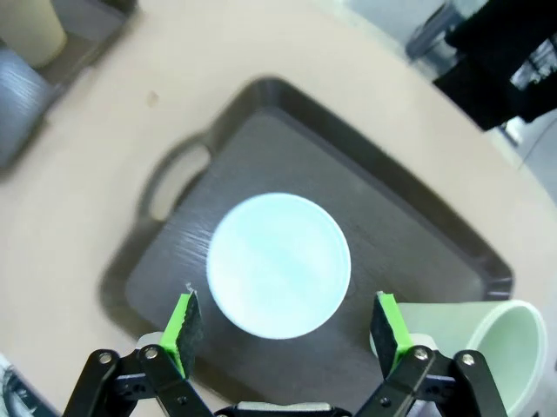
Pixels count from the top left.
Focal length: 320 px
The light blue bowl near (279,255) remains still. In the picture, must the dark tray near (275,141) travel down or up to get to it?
Down.
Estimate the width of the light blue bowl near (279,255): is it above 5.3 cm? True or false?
True.
